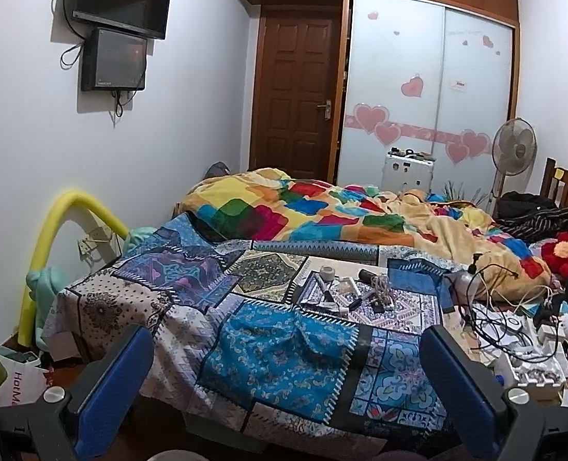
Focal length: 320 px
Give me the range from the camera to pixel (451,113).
Approx. 84.5 in
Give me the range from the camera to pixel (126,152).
Approx. 57.7 in
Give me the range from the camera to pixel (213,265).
Approx. 28.9 in
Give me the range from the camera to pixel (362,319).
Approx. 23.8 in
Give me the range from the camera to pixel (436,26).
Approx. 75.4 in
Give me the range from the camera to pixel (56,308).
Approx. 21.6 in
